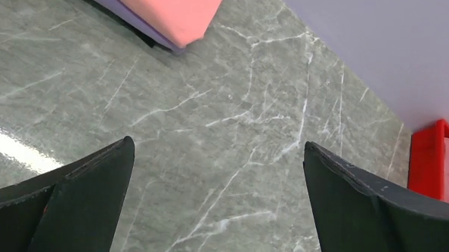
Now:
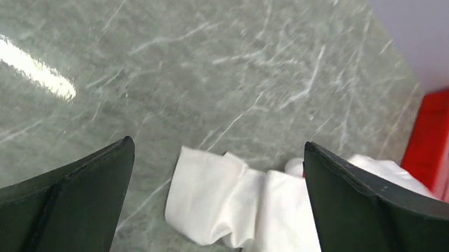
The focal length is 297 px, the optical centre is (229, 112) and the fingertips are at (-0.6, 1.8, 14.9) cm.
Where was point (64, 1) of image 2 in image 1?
[72, 87]
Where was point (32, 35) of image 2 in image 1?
[45, 119]
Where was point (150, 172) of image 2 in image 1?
[157, 236]
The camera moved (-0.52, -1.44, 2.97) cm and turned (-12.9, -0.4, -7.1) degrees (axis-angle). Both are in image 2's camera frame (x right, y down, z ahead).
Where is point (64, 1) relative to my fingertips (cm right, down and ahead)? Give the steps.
Match in image 1: (72, 87)
Lens distortion: small
With the camera's turn undone = (72, 87) rotated by (12.9, 0.4, 7.1) degrees = (75, -3)
Shift in x = 75 - 64 = 11 px
Pixels from centre = 75 - 229 = -154 px
Depth = (focal length · move right - pixels from centre · move ahead) / shift = (297 · (-0.52) - (-154) · 2.97) / 11 = (-154.44 - (-457.38)) / 11 = 302.94 / 11 = 27.5 cm
Right of the camera ≈ -15.5 cm
Down from the camera ≈ -10.4 cm
Offset = (right, down, depth) - fingertips = (-15.5, -10.4, 27.5) - (-0.6, 1.8, 14.9) = (-14.9, -12.2, 12.6) cm
If I closed now, would that point be between the fingertips? no
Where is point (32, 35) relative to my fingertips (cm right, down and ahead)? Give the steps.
Match in image 1: (45, 119)
Lens distortion: small
With the camera's turn undone = (45, 119) rotated by (12.9, 0.4, 7.1) degrees = (47, 28)
Shift in x = 47 - 32 = 15 px
Pixels from centre = 47 - 229 = -182 px
Depth = (focal length · move right - pixels from centre · move ahead) / shift = (297 · (-0.52) - (-182) · 2.97) / 15 = (-154.44 - (-540.54)) / 15 = 386.1 / 15 = 25.7 cm
Right of the camera ≈ -17.2 cm
Down from the camera ≈ -6.8 cm
Offset = (right, down, depth) - fingertips = (-17.2, -6.8, 25.7) - (-0.6, 1.8, 14.9) = (-16.6, -8.6, 10.8) cm
If I closed now, would that point be between the fingertips? no
